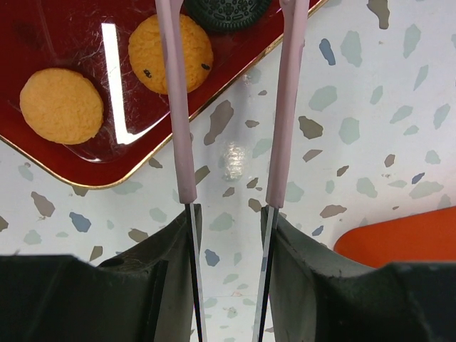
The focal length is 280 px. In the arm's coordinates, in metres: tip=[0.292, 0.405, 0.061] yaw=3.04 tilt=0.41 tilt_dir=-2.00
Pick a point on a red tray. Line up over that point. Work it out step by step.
Red tray: at (46, 33)
Going straight down, the gripper lands at: (222, 169)
Gap right in the image: about -0.088 m
Gap up in the image: about 0.084 m
Image right, in the arm's axes = (cos(yaw), sin(yaw)) = (cos(3.04), sin(3.04)) = (-0.995, 0.101)
Image up, in the arm's axes = (-sin(yaw), cos(yaw)) = (-0.101, -0.995)
Move = gap right * image right + gap up * image up = -0.088 * (-0.995, 0.101) + 0.084 * (-0.101, -0.995) = (0.079, -0.092) m
Goal = tip + move = (0.292, 0.405) + (0.079, -0.092) = (0.371, 0.313) m
Length of the move = sqrt(0.079^2 + (-0.092)^2) = 0.121 m
Lined up before the move (within 0.02 m)? 0.121 >= 0.02, so no
